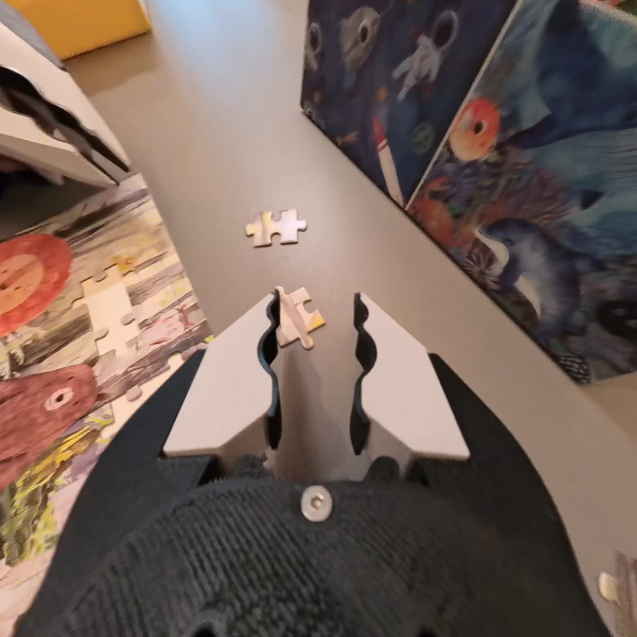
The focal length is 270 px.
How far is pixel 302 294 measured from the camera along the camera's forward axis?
0.186 metres

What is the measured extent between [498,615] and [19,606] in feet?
0.774

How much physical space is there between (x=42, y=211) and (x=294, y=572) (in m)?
0.338

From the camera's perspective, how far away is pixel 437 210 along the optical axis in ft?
0.581

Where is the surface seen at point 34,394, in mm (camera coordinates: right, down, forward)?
(-190, 51, 179)

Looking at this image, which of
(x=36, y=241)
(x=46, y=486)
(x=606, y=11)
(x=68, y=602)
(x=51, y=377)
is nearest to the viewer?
(x=68, y=602)

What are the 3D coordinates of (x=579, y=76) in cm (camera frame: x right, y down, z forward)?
(10.2, -9.5, 10.4)

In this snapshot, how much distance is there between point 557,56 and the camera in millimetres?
107

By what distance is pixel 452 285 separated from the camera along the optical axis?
178 millimetres

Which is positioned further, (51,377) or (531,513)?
(51,377)

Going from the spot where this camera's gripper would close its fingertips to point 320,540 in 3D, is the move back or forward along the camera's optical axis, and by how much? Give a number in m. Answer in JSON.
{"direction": "back", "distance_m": 0.107}

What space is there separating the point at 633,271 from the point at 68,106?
0.315 m

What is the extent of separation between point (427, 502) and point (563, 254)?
0.474 ft

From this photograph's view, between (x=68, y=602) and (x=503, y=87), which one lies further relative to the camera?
(x=503, y=87)

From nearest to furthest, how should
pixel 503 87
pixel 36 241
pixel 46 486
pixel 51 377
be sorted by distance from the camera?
1. pixel 503 87
2. pixel 46 486
3. pixel 51 377
4. pixel 36 241

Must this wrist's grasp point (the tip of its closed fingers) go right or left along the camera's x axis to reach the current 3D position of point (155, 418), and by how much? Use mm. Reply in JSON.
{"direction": "left", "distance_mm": 42}

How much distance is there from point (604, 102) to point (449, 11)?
0.085 metres

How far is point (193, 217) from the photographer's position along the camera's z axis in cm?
22.0

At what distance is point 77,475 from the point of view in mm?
159

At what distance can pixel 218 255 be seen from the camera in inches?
8.05

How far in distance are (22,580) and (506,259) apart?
1.052 ft

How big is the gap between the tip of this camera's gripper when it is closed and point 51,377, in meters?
0.193

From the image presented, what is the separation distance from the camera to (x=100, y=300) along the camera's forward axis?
200 millimetres

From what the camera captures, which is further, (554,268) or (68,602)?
(554,268)

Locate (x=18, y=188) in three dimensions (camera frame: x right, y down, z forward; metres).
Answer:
(-0.281, -0.122, 0.250)

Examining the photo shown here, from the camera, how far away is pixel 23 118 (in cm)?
15.8

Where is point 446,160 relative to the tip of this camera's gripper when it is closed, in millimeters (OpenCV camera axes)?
(76, -80, 7)
